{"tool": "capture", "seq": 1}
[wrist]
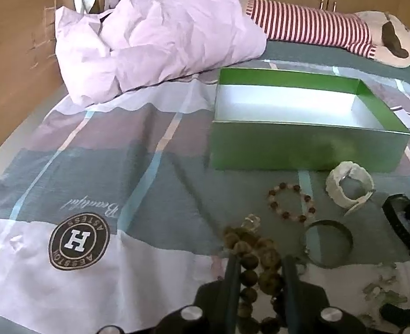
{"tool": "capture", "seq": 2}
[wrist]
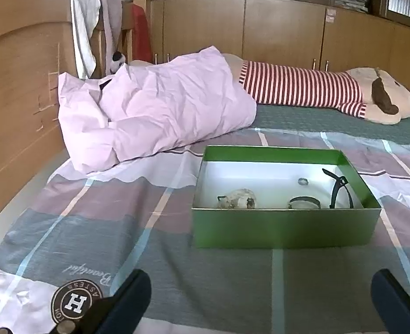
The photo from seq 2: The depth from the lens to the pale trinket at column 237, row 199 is 47.5 cm.
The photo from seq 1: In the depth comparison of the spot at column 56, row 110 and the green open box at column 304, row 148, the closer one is the green open box at column 304, row 148.
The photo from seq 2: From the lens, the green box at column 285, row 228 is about 35.0 cm away.
